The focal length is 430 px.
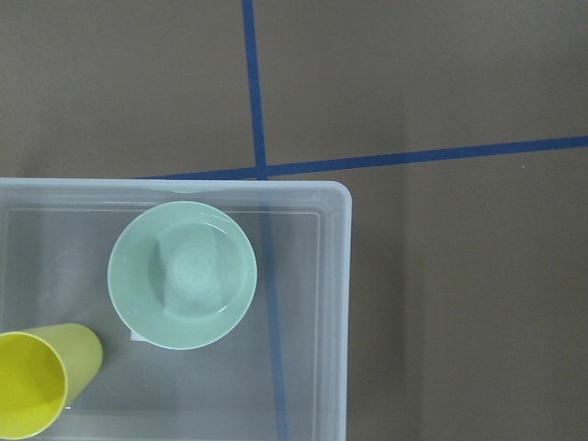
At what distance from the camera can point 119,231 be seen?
0.391 meters

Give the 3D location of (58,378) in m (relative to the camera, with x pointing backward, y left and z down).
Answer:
(-0.363, 0.201, 0.132)

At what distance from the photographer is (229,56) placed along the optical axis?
0.396m

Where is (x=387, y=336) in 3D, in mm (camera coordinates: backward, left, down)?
(-387, -84, 103)

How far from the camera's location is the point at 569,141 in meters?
0.392

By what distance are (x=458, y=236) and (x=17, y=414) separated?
38.5 centimetres

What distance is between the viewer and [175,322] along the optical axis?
37.7 centimetres

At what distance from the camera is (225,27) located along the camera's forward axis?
39.7 cm

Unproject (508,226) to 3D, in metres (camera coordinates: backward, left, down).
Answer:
(-0.389, -0.195, 0.003)

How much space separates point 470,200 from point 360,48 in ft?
0.569

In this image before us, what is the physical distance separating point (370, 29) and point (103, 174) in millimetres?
281

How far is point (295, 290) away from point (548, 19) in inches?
13.58

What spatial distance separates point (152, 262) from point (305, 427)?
7.98 inches

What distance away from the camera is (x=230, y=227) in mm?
368

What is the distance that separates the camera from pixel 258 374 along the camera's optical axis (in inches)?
15.14

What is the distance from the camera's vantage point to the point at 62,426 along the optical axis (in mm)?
384

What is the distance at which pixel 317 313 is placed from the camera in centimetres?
38.7

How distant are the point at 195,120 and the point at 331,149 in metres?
0.128
